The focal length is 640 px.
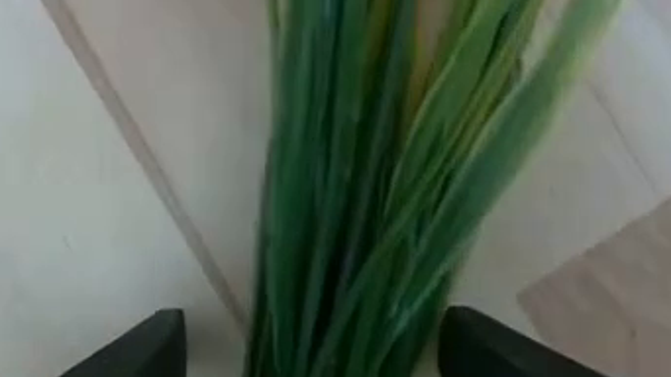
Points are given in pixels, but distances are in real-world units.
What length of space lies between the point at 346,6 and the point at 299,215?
0.03 metres

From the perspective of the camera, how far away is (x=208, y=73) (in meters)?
0.11

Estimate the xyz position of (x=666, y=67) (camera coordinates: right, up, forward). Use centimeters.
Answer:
(5.3, 1.9, 11.2)

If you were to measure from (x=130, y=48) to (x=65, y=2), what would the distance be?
14 millimetres

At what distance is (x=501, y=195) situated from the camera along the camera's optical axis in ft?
0.35

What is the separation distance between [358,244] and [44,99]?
5.8 cm

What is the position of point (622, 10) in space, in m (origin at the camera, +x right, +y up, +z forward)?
(0.046, 0.029, 0.112)

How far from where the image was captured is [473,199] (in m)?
0.10

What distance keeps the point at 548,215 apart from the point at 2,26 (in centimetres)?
9.7

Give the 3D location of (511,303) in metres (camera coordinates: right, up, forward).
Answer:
(0.028, -0.019, 0.106)

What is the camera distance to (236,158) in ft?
0.35

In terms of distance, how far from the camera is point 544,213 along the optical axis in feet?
0.35

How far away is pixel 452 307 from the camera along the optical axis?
0.10 meters

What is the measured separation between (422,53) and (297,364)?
0.170 ft

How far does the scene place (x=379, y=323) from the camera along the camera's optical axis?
0.10 meters

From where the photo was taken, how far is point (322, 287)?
9.6 centimetres

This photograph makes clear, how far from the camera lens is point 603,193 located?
0.11 m
